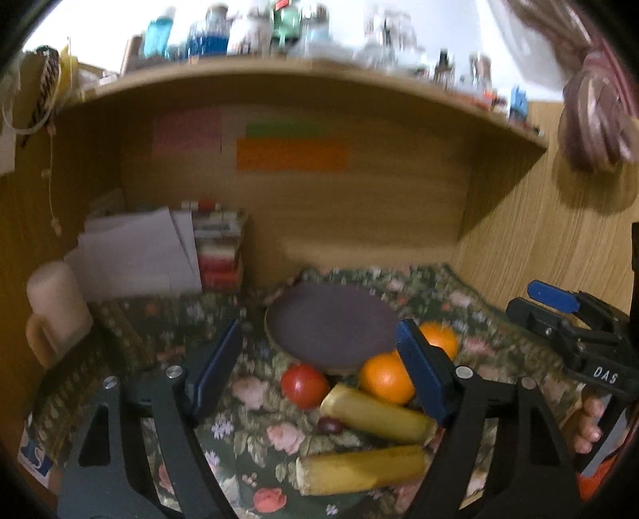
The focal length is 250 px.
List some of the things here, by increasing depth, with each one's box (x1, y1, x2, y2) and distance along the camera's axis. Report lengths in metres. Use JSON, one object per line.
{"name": "dark purple grape", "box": [317, 416, 345, 435], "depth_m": 0.194}
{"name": "yellow-green cylindrical vegetable piece", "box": [320, 384, 437, 444], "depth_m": 0.195}
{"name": "orange fruit", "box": [359, 352, 415, 405], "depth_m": 0.209}
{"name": "red tomato", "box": [280, 364, 330, 410], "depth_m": 0.214}
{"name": "orange fruit", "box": [419, 322, 459, 361], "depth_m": 0.267}
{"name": "white paper sheet", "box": [78, 209, 201, 299], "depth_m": 0.299}
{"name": "white paper sheet", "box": [84, 211, 200, 282], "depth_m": 0.321}
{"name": "dark gray round plate", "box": [265, 283, 399, 374], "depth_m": 0.343}
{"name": "book stack", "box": [192, 210, 247, 291], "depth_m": 0.348}
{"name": "pink sticky note", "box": [153, 107, 221, 155], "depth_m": 0.359}
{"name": "green sticky note", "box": [246, 120, 327, 139], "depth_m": 0.398}
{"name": "orange sticky note", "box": [237, 138, 348, 172], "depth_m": 0.409}

